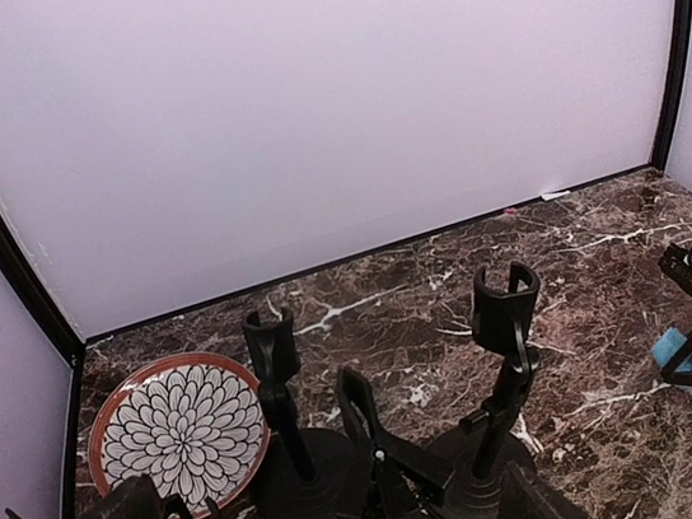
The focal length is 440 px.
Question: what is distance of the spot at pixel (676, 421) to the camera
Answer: Maybe 355mm.

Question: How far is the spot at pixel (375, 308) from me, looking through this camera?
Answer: Somewhere near 549mm.

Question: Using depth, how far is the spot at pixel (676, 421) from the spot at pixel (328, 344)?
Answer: The distance is about 415mm.

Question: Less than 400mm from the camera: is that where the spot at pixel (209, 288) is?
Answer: No.

